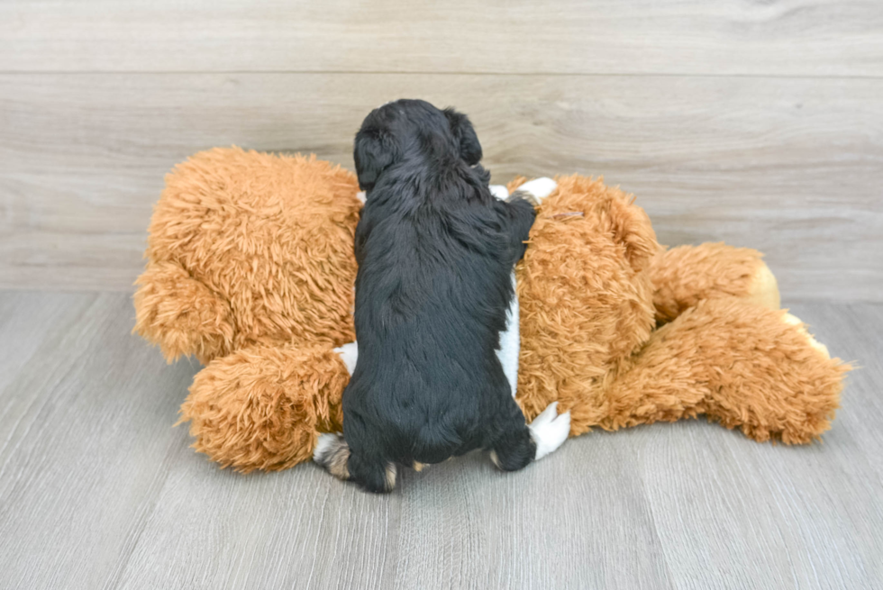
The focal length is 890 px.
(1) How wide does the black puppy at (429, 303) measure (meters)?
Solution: Around 0.102 meters
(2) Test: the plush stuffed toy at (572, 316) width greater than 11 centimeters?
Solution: Yes
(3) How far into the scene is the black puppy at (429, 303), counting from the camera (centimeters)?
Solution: Around 58.4 centimeters
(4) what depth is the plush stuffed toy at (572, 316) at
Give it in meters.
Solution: Around 0.649 meters
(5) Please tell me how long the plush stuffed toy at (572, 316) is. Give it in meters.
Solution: Around 0.530 meters
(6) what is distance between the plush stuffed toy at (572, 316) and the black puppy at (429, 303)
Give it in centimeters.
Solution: Around 12.3 centimeters
